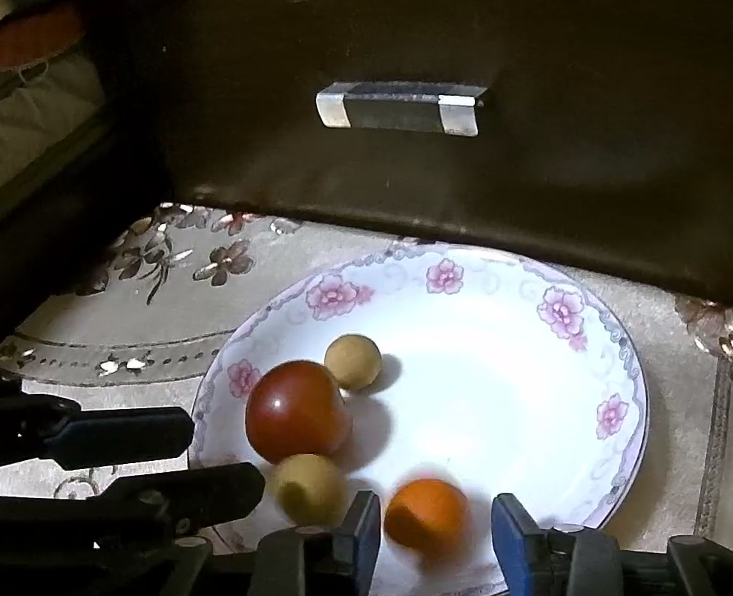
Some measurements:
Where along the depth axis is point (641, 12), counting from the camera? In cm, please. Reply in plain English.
Seen from the camera, point (641, 12) lies at a depth of 18.4 cm.

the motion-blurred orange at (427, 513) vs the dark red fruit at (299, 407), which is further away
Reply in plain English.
Of the motion-blurred orange at (427, 513) and the dark red fruit at (299, 407), the more distant from the viewpoint is the dark red fruit.

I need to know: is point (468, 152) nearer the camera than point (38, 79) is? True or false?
True.

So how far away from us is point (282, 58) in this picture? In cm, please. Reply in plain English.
Relative to the camera, point (282, 58) sits at a depth of 29.2 cm.

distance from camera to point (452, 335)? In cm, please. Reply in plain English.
Point (452, 335) lies at roughly 25.3 cm from the camera.

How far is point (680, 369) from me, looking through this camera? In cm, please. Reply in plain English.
Point (680, 369) is at a depth of 21.8 cm.

